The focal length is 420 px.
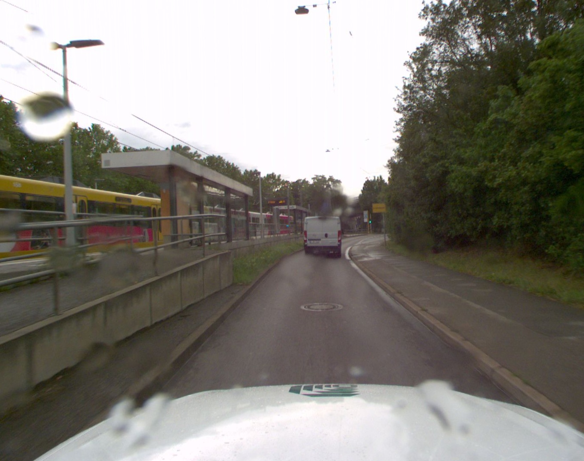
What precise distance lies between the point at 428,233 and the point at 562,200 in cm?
1058

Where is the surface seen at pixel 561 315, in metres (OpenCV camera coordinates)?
(3.93, 1.22, 5.87)

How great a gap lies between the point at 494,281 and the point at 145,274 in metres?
7.55

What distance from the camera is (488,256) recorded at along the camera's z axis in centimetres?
1401

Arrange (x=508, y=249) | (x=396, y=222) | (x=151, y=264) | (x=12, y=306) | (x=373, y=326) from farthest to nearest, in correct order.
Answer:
(x=396, y=222)
(x=508, y=249)
(x=151, y=264)
(x=373, y=326)
(x=12, y=306)

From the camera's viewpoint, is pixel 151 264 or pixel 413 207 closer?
pixel 151 264

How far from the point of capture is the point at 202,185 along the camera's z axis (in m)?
14.9

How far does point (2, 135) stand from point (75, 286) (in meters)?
40.5

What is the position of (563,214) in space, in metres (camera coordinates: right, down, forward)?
(6.18, -0.36, 9.13)

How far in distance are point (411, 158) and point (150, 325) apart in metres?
15.5

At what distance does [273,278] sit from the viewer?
42.6ft

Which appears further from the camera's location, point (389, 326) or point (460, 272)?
point (460, 272)

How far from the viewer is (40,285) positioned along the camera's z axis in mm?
6405

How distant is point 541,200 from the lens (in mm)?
9840

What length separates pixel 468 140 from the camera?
556 inches

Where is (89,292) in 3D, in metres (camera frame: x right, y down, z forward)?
(-2.52, 0.77, 5.43)

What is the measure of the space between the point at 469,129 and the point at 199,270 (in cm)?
1106

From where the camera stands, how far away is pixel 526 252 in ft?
41.5

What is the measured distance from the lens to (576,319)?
5.57 metres

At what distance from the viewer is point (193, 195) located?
45.9ft

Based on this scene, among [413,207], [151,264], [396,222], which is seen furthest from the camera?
[396,222]

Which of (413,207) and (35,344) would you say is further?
(413,207)

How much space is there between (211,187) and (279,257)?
5.27 metres
